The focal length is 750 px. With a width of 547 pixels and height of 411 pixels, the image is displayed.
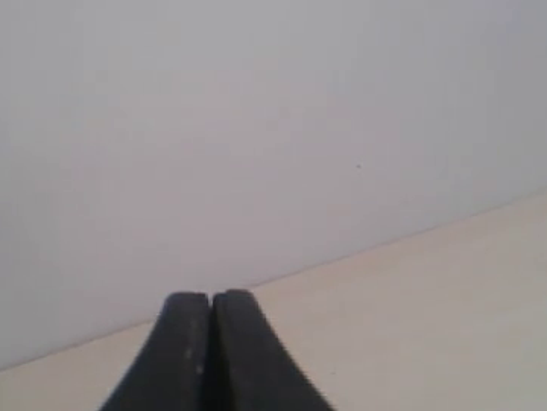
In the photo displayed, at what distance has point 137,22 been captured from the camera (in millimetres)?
607

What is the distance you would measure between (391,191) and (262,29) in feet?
0.618

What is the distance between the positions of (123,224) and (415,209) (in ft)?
0.869

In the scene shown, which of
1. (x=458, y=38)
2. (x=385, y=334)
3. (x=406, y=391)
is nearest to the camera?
(x=406, y=391)

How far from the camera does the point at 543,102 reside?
26.24 inches

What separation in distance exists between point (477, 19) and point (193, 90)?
0.244m

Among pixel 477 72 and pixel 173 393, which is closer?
pixel 173 393

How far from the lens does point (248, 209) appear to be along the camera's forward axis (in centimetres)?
68.3

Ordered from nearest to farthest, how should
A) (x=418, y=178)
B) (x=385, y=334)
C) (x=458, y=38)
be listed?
(x=385, y=334) < (x=458, y=38) < (x=418, y=178)

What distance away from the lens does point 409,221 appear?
27.59 inches

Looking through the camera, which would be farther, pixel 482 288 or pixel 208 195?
pixel 208 195

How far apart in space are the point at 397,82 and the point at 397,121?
3.4 cm

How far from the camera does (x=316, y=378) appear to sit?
0.555 meters

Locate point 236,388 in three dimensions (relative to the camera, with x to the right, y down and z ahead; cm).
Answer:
(-0.4, 2.1, 8.9)

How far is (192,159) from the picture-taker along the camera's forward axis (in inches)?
25.96

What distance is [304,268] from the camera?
27.97 inches

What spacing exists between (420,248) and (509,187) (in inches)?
3.88

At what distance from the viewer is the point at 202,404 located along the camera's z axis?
0.303ft

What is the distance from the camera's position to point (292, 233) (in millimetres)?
696

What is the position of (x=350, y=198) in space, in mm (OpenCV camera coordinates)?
(69, -7, 687)

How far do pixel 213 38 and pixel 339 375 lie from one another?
28.4 cm

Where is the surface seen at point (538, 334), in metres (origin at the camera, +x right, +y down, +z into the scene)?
(0.173, 0.083, 0.527)
